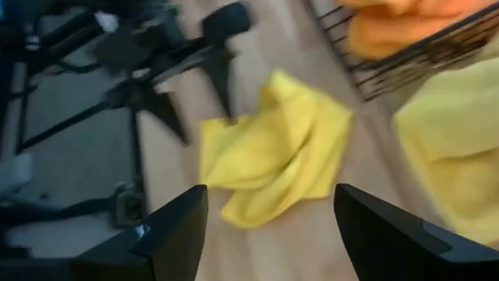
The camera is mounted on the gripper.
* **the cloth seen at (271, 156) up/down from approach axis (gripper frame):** 2.9 in down.
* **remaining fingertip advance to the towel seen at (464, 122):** 4.1 in.
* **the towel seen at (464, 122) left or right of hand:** Right.
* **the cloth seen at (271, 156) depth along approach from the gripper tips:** 8.9 in.
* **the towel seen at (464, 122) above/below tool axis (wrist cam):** 0.1 in up.
